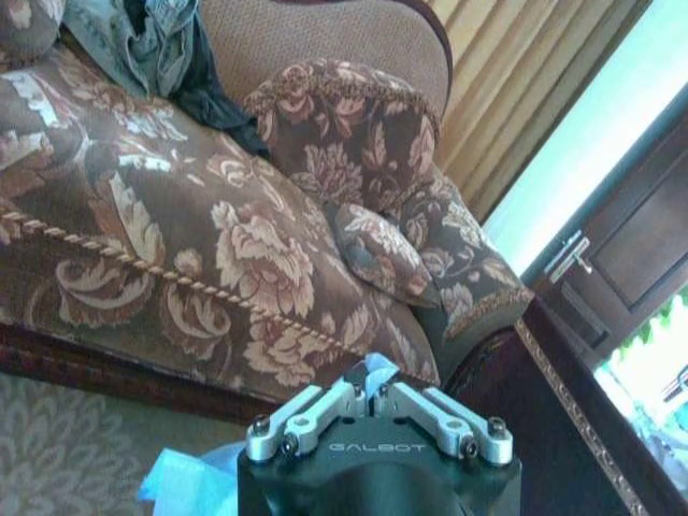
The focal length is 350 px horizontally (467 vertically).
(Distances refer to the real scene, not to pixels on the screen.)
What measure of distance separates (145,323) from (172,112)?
53.1 centimetres

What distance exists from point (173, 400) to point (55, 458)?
229 millimetres

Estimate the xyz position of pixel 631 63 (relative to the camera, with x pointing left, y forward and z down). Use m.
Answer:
(-1.660, 2.045, -0.870)

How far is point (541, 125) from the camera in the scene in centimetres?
278.0

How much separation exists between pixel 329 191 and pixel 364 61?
46.9 cm

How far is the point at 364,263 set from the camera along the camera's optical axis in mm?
1050

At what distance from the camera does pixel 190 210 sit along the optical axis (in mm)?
696

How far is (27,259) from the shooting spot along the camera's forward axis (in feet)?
1.735

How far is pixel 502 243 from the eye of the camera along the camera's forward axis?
2.420 meters

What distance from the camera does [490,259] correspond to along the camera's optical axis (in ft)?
4.121

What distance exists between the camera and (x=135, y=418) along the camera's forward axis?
2.845 feet

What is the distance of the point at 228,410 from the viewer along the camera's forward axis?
2.998 ft

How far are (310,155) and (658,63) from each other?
6.711 feet

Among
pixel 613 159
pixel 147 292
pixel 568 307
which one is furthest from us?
pixel 568 307

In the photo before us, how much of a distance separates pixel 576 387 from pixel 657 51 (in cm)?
232.7

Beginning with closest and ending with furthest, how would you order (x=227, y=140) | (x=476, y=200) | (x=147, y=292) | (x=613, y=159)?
(x=147, y=292) → (x=227, y=140) → (x=613, y=159) → (x=476, y=200)

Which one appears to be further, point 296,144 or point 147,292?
point 296,144

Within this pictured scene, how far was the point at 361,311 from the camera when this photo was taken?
94.0cm

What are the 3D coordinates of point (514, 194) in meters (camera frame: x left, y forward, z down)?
(-1.164, 2.455, -0.357)

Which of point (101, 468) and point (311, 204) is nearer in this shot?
point (101, 468)

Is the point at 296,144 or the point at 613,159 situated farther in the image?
the point at 613,159

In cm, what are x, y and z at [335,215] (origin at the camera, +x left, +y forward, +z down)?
(4.6, 124.1, -12.2)

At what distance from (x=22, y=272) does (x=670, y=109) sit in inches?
102.02
